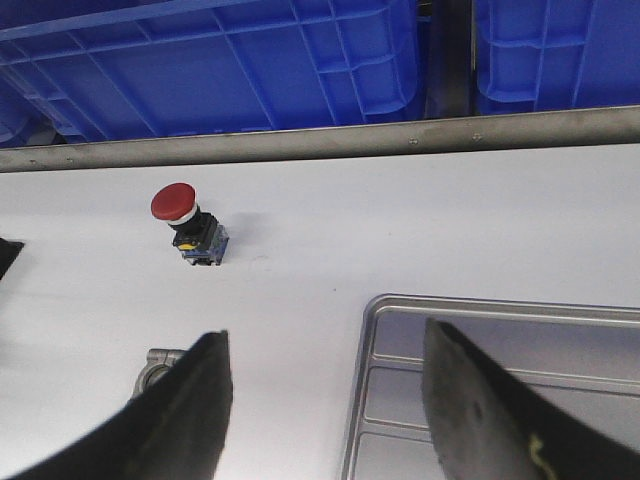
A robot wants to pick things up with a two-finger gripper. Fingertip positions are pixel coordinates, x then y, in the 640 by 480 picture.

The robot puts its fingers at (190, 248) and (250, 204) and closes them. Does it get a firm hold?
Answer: No

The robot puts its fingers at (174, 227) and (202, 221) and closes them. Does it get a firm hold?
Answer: No

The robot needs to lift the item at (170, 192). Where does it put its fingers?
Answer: [[158, 243], [218, 202]]

